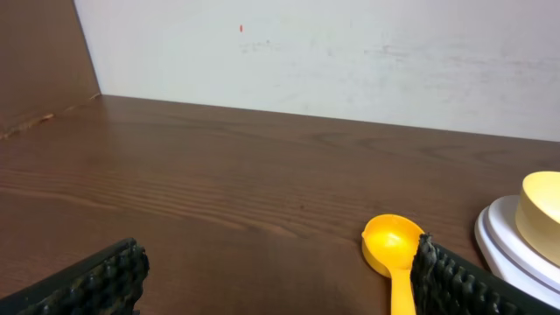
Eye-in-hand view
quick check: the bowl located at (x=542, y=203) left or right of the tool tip right
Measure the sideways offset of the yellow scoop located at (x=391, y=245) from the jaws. right by 12.1 cm
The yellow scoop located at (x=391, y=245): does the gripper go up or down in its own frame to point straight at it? down
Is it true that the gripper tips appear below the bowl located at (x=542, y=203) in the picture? yes
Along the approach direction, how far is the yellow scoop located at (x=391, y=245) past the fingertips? approximately 16.7 cm
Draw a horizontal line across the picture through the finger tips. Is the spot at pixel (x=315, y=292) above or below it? below
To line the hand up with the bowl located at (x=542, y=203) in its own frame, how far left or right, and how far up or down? right by 23.5 cm, then down by 7.6 cm
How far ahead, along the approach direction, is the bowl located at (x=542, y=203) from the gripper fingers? approximately 13.9 cm
